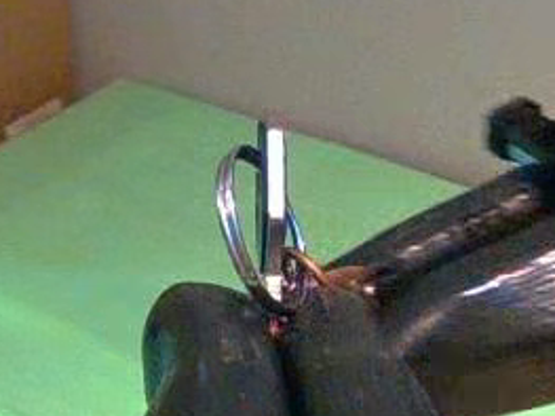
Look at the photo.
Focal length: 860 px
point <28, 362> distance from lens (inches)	16.0
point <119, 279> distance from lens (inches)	18.4
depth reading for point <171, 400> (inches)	2.9
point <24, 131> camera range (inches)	24.3
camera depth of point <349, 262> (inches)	5.5
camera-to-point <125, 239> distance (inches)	19.8
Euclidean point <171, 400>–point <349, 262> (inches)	2.8
